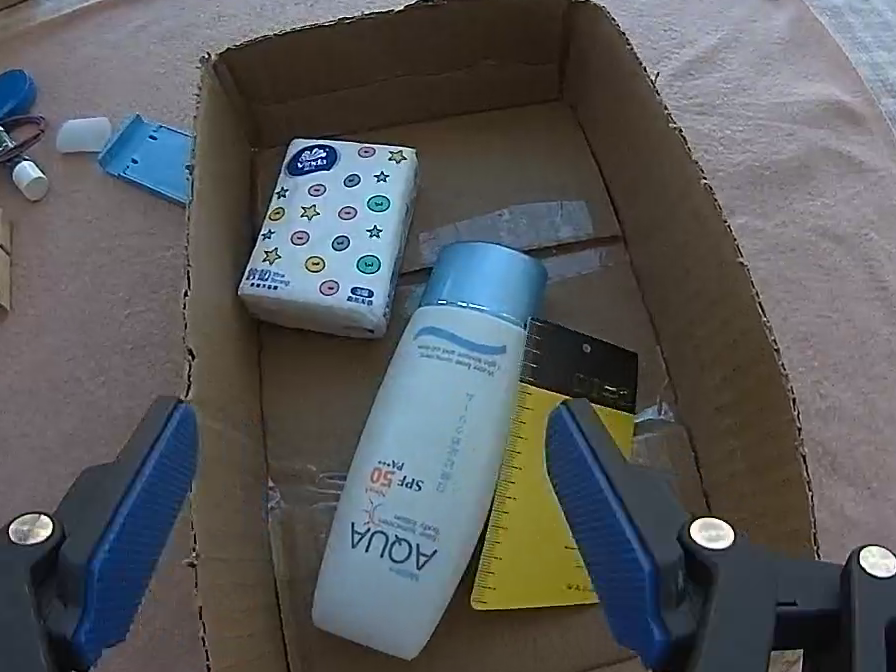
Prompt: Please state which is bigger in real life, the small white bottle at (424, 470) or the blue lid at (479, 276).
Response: The small white bottle

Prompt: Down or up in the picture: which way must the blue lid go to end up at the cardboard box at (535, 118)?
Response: Up

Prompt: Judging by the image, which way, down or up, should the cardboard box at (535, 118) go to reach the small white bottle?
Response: Down

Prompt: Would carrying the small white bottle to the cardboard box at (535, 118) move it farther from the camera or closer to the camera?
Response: Farther

